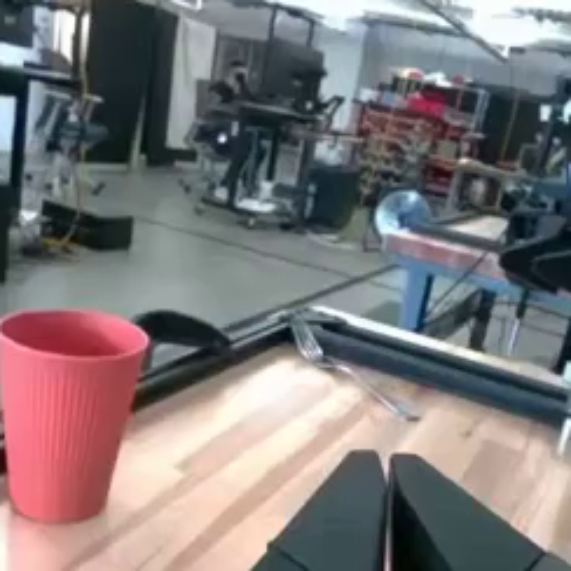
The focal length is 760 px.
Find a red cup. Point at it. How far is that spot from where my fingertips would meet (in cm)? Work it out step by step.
Where the fingertips would meet: pixel (398, 495), depth ≈ 11.0 cm
Red cup: pixel (50, 452), depth ≈ 42.2 cm
Ahead = object depth - fingertip depth = 42.2 - 11.0 = 31.2 cm
Right of the fingertips ≈ -16.5 cm
Down from the fingertips ≈ 3.1 cm
Straight-line distance = √(ahead² + right² + down²) = √(31.2² + (-16.5)² + 3.1²) = 35.4 cm
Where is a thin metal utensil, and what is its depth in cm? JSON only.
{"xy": [310, 347], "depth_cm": 83.4}
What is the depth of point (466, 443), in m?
0.681
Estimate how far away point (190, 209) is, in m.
5.880
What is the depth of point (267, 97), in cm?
532.8
